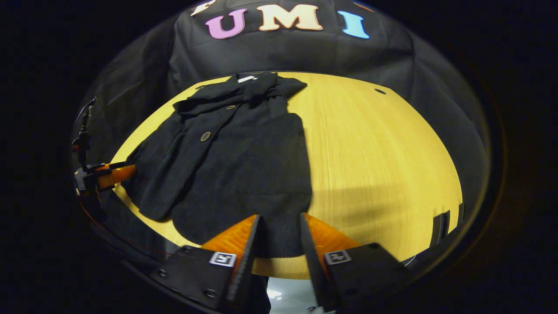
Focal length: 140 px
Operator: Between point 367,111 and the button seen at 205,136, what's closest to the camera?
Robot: the button seen at 205,136
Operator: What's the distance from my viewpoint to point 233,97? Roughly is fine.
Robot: 289 mm
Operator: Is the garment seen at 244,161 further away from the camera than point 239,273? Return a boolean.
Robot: true
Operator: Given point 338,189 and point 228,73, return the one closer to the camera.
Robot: point 338,189
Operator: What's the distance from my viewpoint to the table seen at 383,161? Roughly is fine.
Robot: 183 mm
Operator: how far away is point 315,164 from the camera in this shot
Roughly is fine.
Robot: 189 mm
